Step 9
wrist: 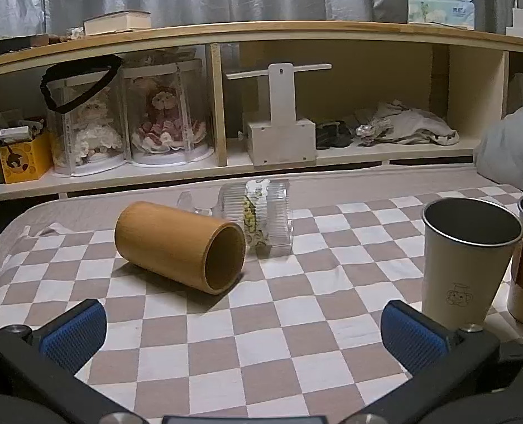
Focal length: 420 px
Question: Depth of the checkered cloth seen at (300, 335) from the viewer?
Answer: 334mm

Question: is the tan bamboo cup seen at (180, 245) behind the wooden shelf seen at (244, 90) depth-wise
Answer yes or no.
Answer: No

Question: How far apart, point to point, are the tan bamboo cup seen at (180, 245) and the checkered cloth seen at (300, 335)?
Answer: 133mm

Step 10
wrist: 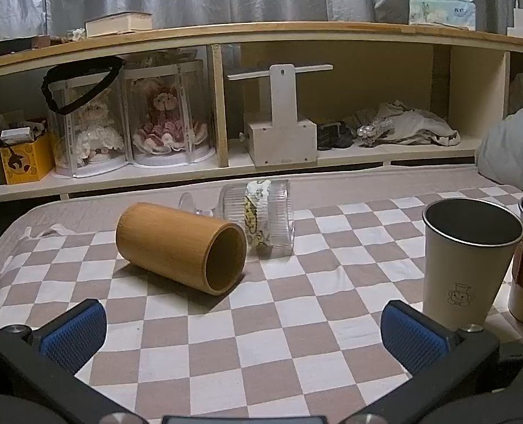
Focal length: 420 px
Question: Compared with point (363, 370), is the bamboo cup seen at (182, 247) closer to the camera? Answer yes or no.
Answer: No

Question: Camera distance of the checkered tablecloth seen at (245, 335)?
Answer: 339mm

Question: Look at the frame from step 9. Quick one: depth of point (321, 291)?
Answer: 391mm

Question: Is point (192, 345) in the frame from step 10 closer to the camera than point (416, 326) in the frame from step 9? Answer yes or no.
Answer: No

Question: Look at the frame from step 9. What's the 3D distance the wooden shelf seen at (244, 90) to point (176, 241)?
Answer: 660mm

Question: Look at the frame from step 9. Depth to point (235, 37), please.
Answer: 732mm

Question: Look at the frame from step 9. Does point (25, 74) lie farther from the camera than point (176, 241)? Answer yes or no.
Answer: Yes

